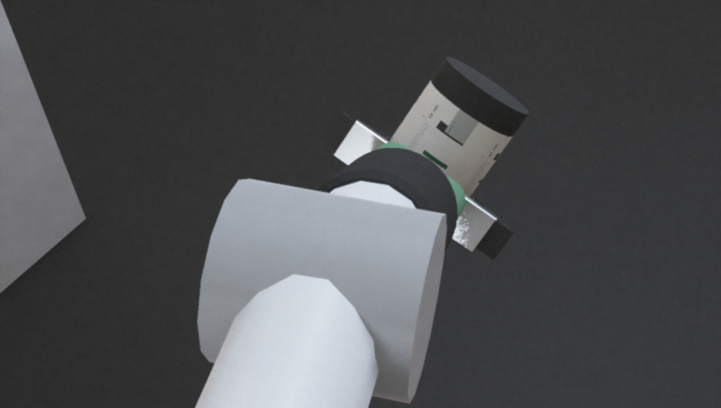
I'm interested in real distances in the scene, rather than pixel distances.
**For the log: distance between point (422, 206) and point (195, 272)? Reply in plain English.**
roughly 49.4 inches

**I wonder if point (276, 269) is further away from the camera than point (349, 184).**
No.

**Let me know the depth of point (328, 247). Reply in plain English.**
14.2 inches.

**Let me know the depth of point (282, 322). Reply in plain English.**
Close to 13.5 inches.

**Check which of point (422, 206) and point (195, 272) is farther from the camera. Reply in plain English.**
Point (195, 272), it's more distant.

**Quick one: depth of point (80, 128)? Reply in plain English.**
I'd say 72.5 inches.

